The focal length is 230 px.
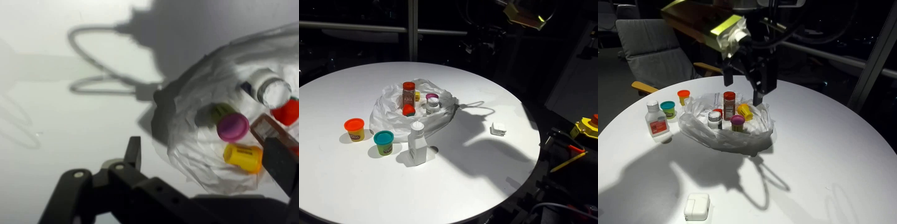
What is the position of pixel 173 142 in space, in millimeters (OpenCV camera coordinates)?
(42, 52, 393)

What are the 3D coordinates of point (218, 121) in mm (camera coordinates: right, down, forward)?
(109, 15, 354)

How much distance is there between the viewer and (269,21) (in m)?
0.33

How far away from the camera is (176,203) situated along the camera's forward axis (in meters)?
0.08

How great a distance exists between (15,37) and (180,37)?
23.1 cm

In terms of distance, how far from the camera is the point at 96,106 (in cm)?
38.3

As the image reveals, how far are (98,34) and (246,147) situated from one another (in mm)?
315

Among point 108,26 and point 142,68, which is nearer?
point 108,26

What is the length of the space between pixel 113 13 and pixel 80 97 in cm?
13.9

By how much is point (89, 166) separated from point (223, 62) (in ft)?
1.02

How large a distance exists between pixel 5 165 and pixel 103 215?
0.742 ft

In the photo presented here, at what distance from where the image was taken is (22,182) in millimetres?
460

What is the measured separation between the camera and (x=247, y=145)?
413mm

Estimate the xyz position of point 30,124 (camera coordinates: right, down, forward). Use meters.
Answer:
(-0.201, 0.022, 0.396)

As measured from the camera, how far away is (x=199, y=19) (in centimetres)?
32.4

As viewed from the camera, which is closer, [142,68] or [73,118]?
[142,68]

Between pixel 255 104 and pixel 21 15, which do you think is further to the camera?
pixel 255 104

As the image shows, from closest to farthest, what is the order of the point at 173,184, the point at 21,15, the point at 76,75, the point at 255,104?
1. the point at 21,15
2. the point at 76,75
3. the point at 255,104
4. the point at 173,184

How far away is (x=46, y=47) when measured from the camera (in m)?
0.33

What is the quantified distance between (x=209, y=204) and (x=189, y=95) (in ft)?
0.87

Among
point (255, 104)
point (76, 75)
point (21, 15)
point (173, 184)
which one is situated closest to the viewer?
point (21, 15)

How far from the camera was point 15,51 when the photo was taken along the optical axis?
1.097 ft

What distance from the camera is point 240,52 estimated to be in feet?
1.09
